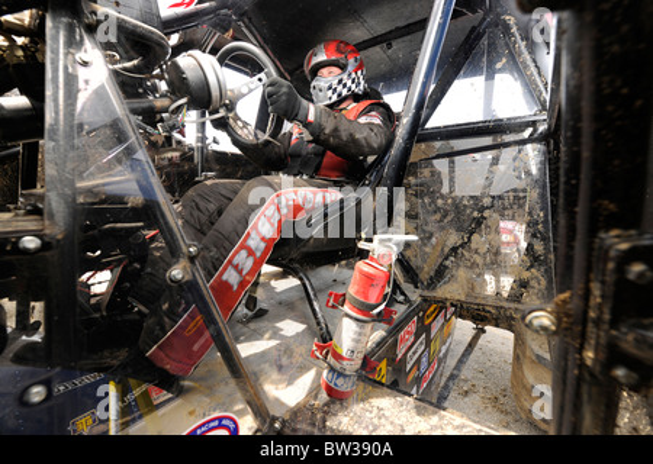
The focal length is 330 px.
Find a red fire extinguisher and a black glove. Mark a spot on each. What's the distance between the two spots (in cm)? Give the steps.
Red fire extinguisher: at (359, 315), depth ≈ 79.5 cm
Black glove: at (286, 100), depth ≈ 107.5 cm
Offset across the image ≈ 66.1 cm
Depth offset = 107.5 - 79.5 = 28.0 cm
Distance = sqrt(offset across the image^2 + depth offset^2) = sqrt(66.1^2 + 28.0^2) = 71.8 cm
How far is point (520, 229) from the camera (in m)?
1.23
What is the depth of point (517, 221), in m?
1.23
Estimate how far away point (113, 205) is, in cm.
63.7
